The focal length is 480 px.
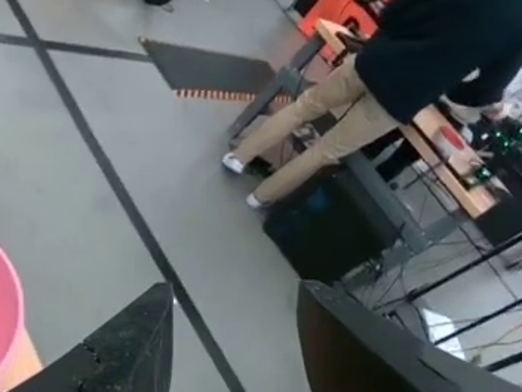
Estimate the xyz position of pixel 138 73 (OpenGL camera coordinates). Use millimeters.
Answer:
(-711, 706, -2719)

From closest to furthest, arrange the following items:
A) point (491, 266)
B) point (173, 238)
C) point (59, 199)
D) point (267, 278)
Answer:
point (59, 199), point (173, 238), point (267, 278), point (491, 266)

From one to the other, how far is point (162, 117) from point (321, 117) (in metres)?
0.841

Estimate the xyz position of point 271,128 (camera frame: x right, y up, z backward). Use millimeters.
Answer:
(44, 333, -2434)

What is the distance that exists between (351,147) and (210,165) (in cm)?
75.6

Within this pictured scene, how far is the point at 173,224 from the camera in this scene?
6.981 feet

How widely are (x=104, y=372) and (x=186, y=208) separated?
7.274ft

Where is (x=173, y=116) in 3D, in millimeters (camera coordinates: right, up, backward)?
(-496, 447, -2681)

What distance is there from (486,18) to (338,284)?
1.325 m

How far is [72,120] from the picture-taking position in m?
2.098

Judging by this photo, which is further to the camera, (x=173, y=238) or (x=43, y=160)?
(x=173, y=238)

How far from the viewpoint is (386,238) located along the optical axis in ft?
7.423

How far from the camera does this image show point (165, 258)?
196.5 centimetres

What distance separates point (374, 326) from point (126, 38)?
3083mm

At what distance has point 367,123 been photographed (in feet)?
7.168

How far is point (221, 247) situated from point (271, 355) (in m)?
0.541

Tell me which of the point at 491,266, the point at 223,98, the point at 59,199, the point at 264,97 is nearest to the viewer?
the point at 59,199

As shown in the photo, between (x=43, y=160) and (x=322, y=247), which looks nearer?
(x=43, y=160)

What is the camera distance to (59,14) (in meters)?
2.563

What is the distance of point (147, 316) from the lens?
0.267 feet

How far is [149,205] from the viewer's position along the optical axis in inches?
82.62

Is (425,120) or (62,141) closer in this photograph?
(62,141)

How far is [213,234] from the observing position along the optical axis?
89.65 inches
